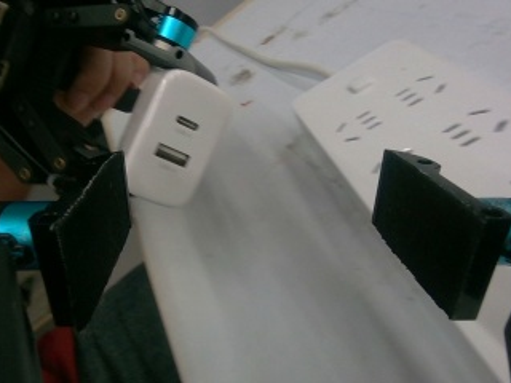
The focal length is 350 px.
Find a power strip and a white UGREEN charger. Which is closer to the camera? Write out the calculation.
Power strip: at (400, 102), depth ≈ 19.9 cm
White UGREEN charger: at (179, 120), depth ≈ 13.2 cm
Compare the depths: 13.2 < 19.9
Answer: white UGREEN charger
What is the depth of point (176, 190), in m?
0.140
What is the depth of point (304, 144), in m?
0.263
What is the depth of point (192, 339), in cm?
20.7
